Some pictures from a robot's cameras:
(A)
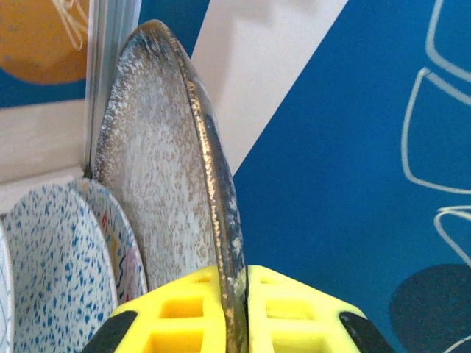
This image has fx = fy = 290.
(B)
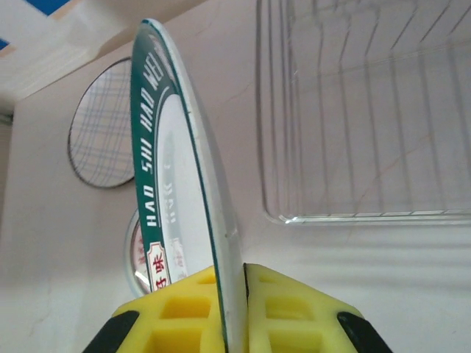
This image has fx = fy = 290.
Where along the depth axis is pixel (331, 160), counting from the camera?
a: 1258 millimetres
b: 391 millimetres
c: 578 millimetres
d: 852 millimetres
b
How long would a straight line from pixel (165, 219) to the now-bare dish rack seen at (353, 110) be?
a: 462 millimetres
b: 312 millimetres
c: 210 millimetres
b
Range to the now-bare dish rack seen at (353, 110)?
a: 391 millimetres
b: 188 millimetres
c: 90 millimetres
a
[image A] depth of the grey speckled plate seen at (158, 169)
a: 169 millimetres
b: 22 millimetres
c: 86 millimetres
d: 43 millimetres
a
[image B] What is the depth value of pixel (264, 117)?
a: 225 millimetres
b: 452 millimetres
b
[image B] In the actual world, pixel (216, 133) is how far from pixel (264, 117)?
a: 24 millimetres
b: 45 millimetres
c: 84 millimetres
c
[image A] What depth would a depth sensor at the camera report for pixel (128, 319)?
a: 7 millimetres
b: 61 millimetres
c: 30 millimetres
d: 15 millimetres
b
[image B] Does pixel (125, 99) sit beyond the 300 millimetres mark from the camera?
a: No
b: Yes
b
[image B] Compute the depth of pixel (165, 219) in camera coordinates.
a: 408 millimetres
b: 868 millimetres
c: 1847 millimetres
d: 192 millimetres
d
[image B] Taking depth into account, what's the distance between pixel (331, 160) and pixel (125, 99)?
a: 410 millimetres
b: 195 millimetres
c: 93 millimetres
a
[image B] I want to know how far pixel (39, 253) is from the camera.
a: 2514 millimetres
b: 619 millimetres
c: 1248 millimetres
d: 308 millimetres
b
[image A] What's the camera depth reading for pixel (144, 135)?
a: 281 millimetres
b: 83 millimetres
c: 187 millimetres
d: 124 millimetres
c
